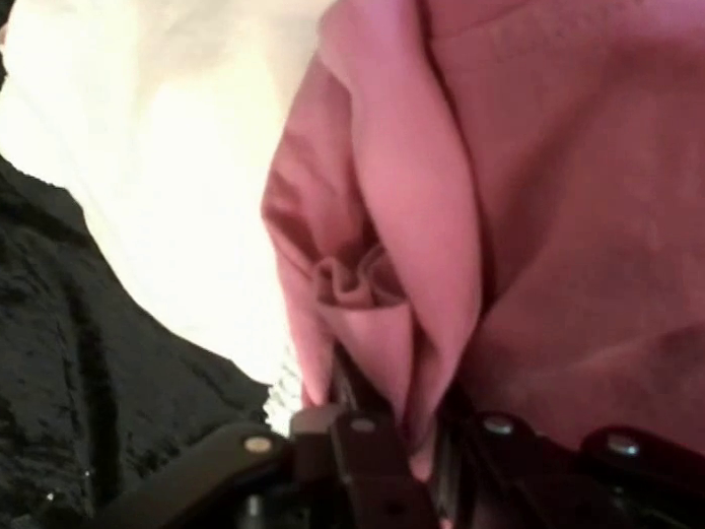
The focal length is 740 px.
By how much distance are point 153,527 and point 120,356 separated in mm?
271

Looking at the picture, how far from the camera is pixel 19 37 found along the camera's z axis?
23.4 centimetres

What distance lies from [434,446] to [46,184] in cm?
22.9

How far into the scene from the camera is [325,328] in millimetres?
156

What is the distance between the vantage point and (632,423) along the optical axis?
15.8cm

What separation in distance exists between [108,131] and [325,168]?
10.3 cm

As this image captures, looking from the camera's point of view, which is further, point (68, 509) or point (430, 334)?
point (68, 509)

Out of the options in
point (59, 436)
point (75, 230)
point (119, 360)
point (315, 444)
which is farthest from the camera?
point (59, 436)

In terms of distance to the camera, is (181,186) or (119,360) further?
(119,360)

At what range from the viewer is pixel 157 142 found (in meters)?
0.22

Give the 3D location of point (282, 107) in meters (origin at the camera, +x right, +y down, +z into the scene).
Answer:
(-0.019, -0.041, 0.197)

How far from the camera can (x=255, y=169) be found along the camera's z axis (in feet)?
0.66

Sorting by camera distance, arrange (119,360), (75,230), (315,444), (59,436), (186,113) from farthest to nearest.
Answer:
(59,436)
(119,360)
(75,230)
(186,113)
(315,444)

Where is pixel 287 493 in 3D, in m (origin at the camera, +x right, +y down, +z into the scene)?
(-0.010, 0.037, 0.118)

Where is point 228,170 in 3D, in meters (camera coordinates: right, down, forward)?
(-0.035, -0.026, 0.206)

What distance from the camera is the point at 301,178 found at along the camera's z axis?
0.536 ft

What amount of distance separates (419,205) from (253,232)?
70mm

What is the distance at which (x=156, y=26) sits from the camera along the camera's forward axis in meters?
0.22

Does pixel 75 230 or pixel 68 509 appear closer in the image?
pixel 75 230

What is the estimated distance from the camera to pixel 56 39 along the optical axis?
232 millimetres

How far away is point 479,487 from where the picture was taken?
0.407 ft

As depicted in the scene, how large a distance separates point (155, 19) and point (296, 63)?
0.183 feet

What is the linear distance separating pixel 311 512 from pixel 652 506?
52 mm
